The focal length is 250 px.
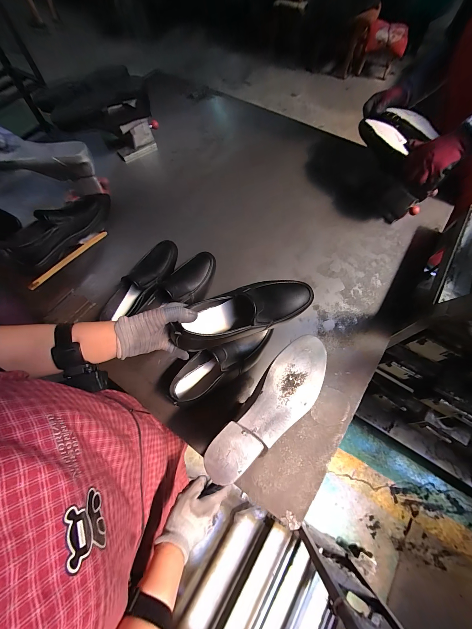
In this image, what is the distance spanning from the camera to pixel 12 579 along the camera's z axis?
152 mm

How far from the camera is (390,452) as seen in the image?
1.179 meters

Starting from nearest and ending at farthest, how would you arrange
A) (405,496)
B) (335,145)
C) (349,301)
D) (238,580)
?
(349,301) → (335,145) → (238,580) → (405,496)

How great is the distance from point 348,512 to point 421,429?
483mm

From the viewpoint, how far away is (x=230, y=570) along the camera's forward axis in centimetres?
101.7

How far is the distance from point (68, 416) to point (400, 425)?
129.6 cm

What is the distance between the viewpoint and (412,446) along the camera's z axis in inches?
43.13

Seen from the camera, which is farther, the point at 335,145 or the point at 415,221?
the point at 335,145

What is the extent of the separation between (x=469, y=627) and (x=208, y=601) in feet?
3.181

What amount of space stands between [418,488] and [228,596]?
92.0cm

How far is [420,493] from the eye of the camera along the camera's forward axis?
3.640 feet

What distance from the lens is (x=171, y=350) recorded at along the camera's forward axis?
46.1cm

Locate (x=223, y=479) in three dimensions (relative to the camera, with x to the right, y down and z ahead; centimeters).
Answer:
(-2.0, 25.6, 38.6)

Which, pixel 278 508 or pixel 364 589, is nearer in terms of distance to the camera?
pixel 278 508

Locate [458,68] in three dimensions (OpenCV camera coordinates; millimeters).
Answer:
(706, -781, 791)

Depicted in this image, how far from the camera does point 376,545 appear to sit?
103.7 centimetres

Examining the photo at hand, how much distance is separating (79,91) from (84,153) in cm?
29.3

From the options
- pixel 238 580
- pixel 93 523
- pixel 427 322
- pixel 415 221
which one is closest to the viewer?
pixel 93 523

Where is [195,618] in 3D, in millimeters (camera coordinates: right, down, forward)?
(-156, 1177, 967)

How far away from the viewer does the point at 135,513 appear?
1.162ft

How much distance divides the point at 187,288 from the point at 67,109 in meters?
0.757

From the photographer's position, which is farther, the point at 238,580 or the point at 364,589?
the point at 238,580

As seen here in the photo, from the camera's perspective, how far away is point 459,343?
61.3 cm
